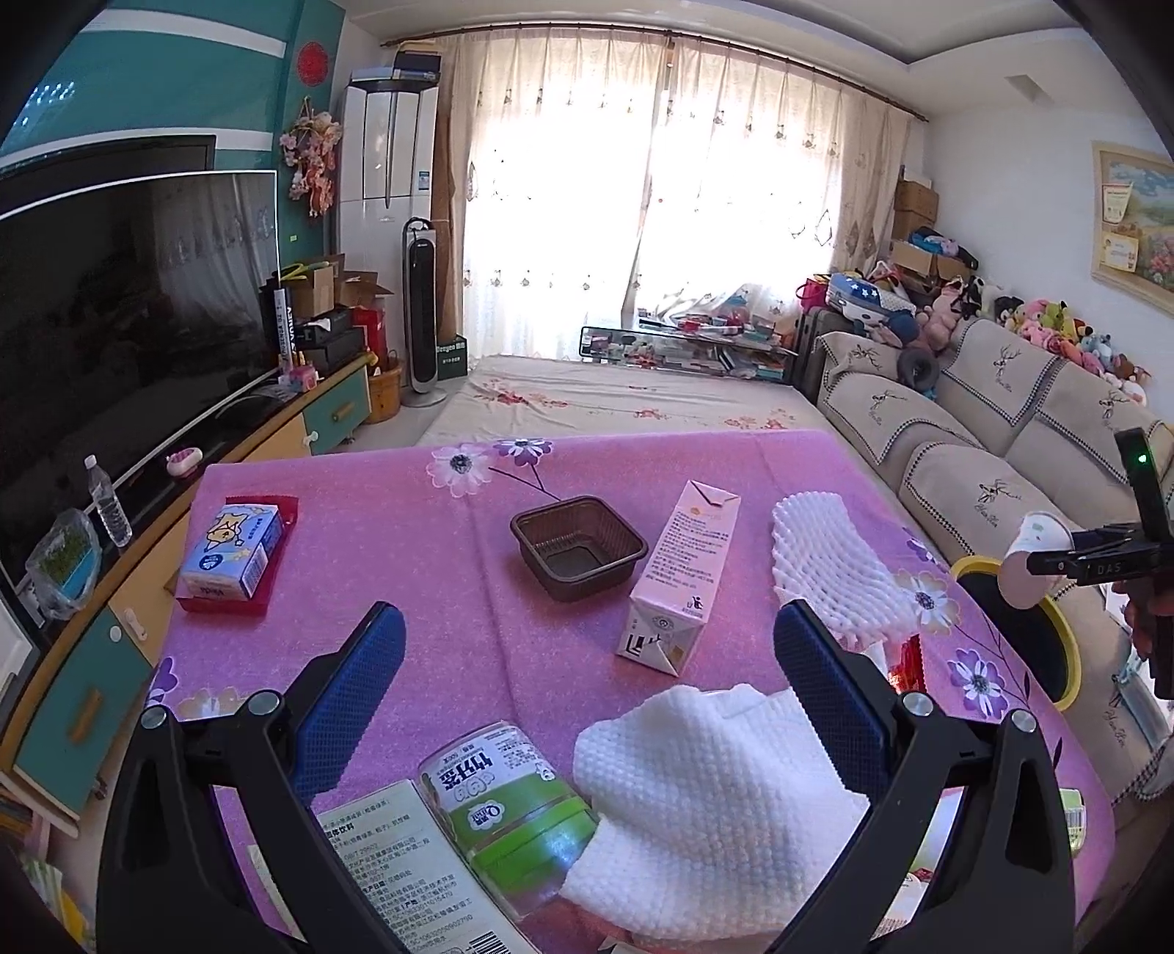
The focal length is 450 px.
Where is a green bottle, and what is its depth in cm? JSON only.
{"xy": [514, 807], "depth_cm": 11.9}
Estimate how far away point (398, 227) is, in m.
1.927
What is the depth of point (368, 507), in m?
0.314
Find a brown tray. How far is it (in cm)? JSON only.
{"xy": [577, 547], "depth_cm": 29.9}
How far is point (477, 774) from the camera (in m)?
0.129
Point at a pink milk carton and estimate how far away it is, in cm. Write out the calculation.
Location: (679, 573)
Endpoints: (646, 563), (717, 590)
Apparent span = √((717 − 646)² + (590 − 563)²) = 76 px
Physical span ≈ 3.9 cm
Distance = focal length × physical span ÷ apparent span = 450 × 3.9 ÷ 76 = 23.1 cm
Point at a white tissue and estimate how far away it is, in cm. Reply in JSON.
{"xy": [705, 792], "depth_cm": 11.7}
